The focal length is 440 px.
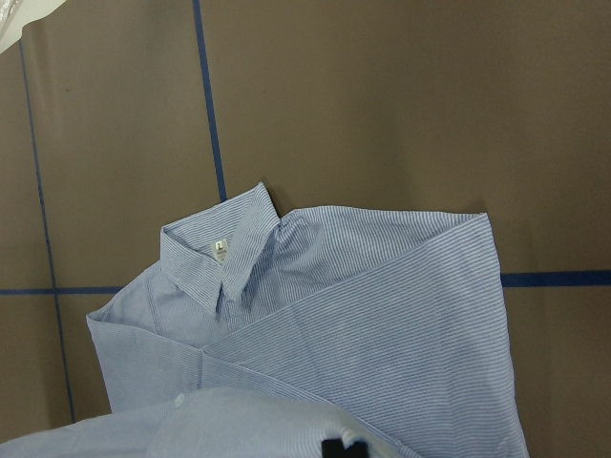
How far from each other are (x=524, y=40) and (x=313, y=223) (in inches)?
8.16

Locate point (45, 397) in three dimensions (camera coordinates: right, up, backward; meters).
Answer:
(-0.447, -0.290, -0.752)

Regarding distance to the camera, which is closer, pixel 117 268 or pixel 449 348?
pixel 449 348

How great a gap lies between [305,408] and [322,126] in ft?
0.82

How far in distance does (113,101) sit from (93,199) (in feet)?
0.46

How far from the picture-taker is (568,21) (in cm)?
27.4

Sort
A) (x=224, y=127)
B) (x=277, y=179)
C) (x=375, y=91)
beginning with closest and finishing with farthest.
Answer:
(x=375, y=91)
(x=277, y=179)
(x=224, y=127)

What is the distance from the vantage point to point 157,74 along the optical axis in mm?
505

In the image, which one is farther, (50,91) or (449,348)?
(50,91)

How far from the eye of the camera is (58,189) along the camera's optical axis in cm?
65.9

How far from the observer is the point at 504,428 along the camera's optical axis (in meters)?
0.32

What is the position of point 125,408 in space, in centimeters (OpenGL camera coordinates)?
(-24.9, -24.9, -60.6)

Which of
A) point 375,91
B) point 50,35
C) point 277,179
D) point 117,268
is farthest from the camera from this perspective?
point 50,35

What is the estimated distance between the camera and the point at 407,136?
341mm

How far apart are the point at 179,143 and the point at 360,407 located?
332 mm

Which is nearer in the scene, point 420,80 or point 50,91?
point 420,80

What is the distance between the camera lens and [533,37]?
0.937ft

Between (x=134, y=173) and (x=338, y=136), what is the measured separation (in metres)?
0.30

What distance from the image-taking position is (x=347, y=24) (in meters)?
0.36

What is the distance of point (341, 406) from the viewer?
1.288 ft

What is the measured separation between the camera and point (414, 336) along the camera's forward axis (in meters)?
0.35

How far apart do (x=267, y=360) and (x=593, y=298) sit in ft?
0.94

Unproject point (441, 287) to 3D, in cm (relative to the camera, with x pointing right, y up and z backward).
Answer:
(10.2, -4.5, -33.3)
